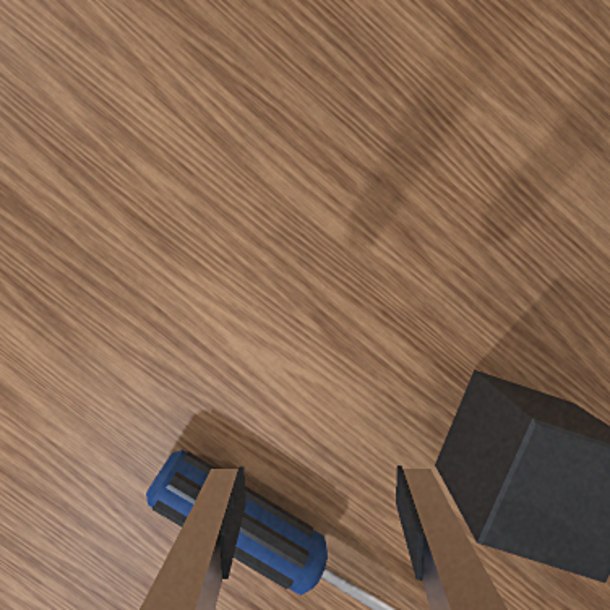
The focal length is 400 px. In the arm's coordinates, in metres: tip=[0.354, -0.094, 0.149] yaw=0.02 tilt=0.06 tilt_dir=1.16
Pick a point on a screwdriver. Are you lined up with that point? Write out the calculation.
Screwdriver: pixel (270, 539)
Going straight down, the gripper lands at: (314, 383)
Offset right in the image ≈ -0.018 m
Offset up in the image ≈ -0.054 m
Image right, in the arm's axes = (cos(yaw), sin(yaw)) = (cos(0.02), sin(0.02)) = (1.000, 0.020)
Image up, in the arm's axes = (-sin(yaw), cos(yaw)) = (-0.020, 1.000)
Move = offset right * image right + offset up * image up = -0.018 * (1.000, 0.020) + (-0.054) * (-0.020, 1.000) = (-0.017, -0.054) m
New position = tip + move = (0.354, -0.094) + (-0.017, -0.054) = (0.337, -0.148) m
Length of the move = sqrt((-0.017)^2 + (-0.054)^2) = 0.057 m
Lined up (within 0.02 m)? 0.057 >= 0.02, so no
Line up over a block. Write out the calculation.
Block: pixel (544, 477)
Going straight down, the gripper lands at: (314, 383)
Offset right in the image ≈ 0.071 m
Offset up in the image ≈ -0.013 m
Image right, in the arm's axes = (cos(yaw), sin(yaw)) = (cos(0.02), sin(0.02)) = (1.000, 0.020)
Image up, in the arm's axes = (-sin(yaw), cos(yaw)) = (-0.020, 1.000)
Move = offset right * image right + offset up * image up = 0.071 * (1.000, 0.020) + (-0.013) * (-0.020, 1.000) = (0.071, -0.012) m
New position = tip + move = (0.354, -0.094) + (0.071, -0.012) = (0.425, -0.106) m
Length of the move = sqrt(0.071^2 + (-0.012)^2) = 0.072 m
Lined up to begin with (within 0.02 m)? 0.072 >= 0.02, so no
